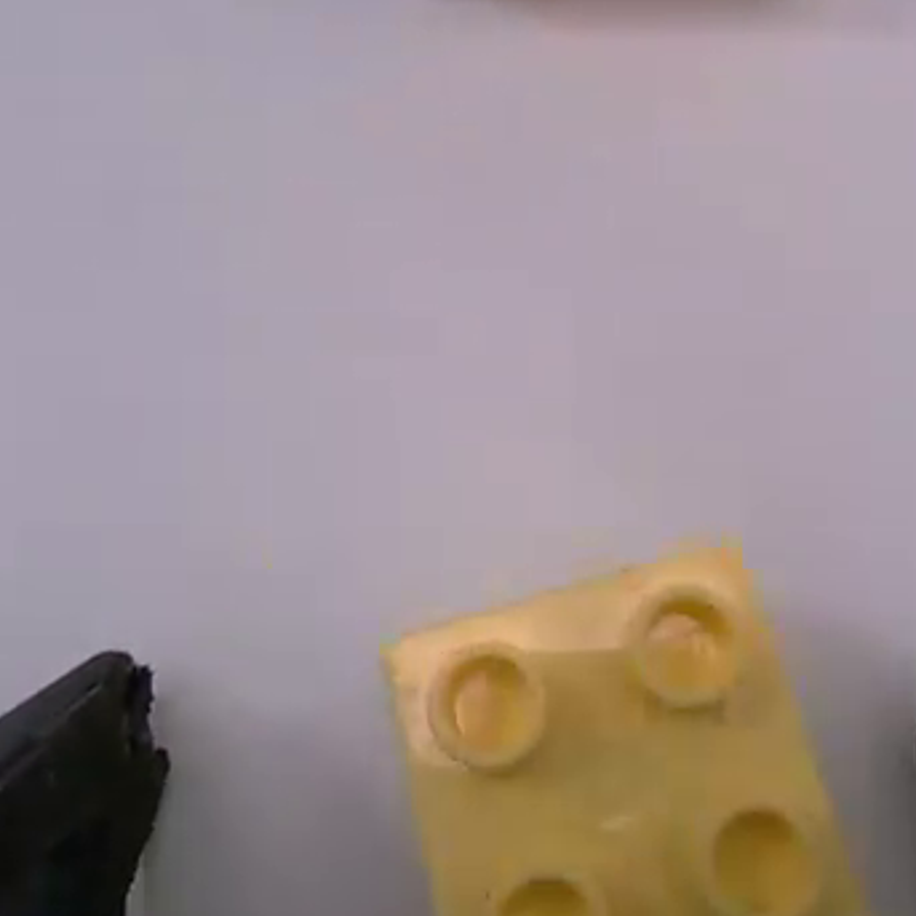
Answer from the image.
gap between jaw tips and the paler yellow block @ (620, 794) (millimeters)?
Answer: about 14 millimeters
